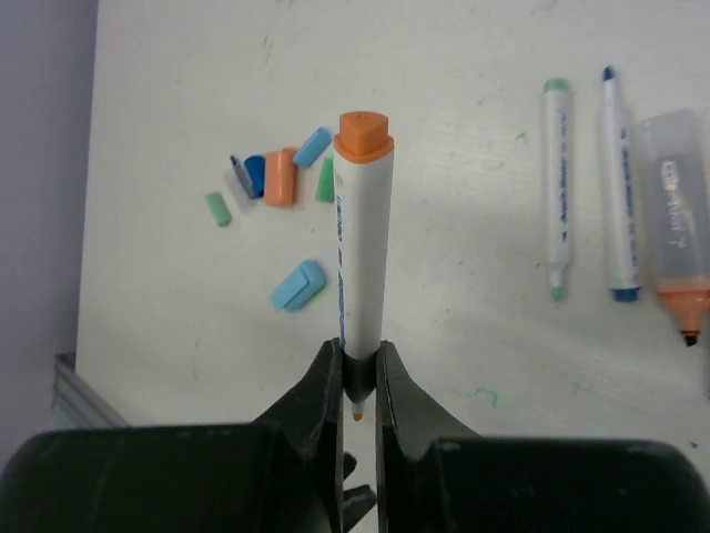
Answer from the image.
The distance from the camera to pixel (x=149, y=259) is 46.1 cm.
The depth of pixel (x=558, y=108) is 21.5 cm.
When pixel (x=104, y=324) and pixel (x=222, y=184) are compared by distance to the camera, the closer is pixel (x=222, y=184).
